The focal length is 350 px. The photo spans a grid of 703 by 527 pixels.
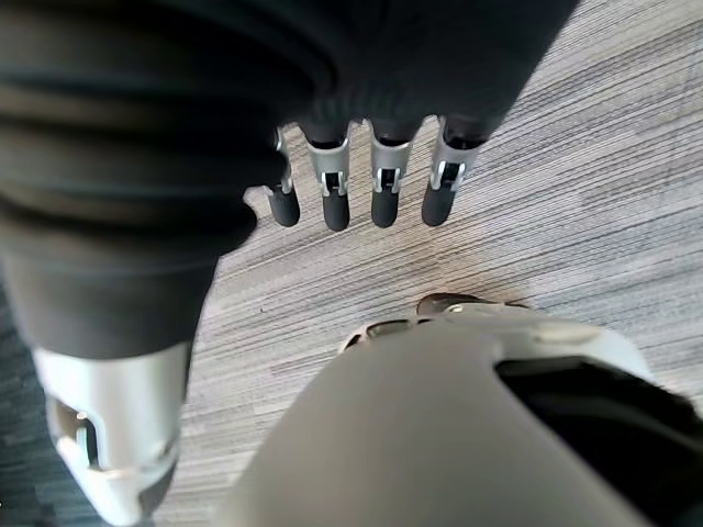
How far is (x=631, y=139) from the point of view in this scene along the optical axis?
0.469 meters

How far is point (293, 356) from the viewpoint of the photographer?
64.2 cm

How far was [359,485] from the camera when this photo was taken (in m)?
0.099

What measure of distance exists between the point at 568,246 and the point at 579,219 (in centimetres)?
4.1

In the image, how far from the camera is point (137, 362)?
95 mm

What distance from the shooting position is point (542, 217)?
1.697 feet

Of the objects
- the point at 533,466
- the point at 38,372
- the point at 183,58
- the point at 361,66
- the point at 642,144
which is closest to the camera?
the point at 183,58

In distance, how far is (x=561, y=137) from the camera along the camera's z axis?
495 mm

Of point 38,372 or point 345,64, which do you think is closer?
point 345,64

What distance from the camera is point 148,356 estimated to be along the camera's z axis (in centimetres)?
9.6

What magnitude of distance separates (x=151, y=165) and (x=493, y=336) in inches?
5.99

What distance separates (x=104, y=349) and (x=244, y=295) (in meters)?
0.589

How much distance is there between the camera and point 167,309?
0.252 feet

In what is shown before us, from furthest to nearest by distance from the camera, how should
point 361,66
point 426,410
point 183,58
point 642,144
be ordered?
1. point 642,144
2. point 426,410
3. point 361,66
4. point 183,58

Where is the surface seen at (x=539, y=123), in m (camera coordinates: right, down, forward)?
(0.294, -0.224, 0.500)

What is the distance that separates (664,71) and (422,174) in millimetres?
328

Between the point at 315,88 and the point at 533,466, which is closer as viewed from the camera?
the point at 315,88

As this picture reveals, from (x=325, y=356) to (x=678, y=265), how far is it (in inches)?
20.92

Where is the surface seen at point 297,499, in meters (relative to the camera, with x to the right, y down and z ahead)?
(-0.011, 0.065, 0.103)

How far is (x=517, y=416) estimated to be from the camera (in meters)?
0.110

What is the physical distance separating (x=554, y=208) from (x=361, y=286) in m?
0.307

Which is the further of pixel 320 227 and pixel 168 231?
pixel 320 227

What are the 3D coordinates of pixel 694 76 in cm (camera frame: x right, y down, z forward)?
(46.4, -26.3, 43.5)
